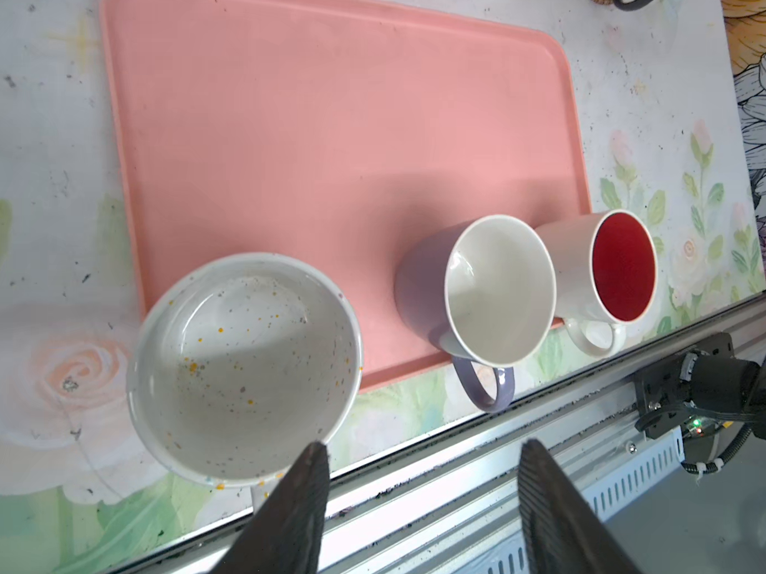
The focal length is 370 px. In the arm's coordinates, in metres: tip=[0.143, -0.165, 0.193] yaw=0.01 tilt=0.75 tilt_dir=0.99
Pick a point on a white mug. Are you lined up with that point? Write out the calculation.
White mug: at (614, 260)
Where the gripper would land if lowered vertically: (322, 388)
Gap right in the picture ≈ 0.253 m
Gap up in the picture ≈ 0.073 m
Picture right, in the arm's axes = (cos(yaw), sin(yaw)) = (cos(0.01), sin(0.01)) = (1.000, 0.010)
Picture up, in the arm's axes = (-sin(yaw), cos(yaw)) = (-0.010, 1.000)
Move = gap right · picture right + gap up · picture up = 0.253 · (1.000, 0.010) + 0.073 · (-0.010, 1.000) = (0.252, 0.076) m
New position = tip + move = (0.143, -0.165) + (0.252, 0.076) = (0.395, -0.089) m
Distance to move = √(0.252² + 0.076²) = 0.263 m
Lined up (within 0.02 m)? 0.263 ≥ 0.02, so no
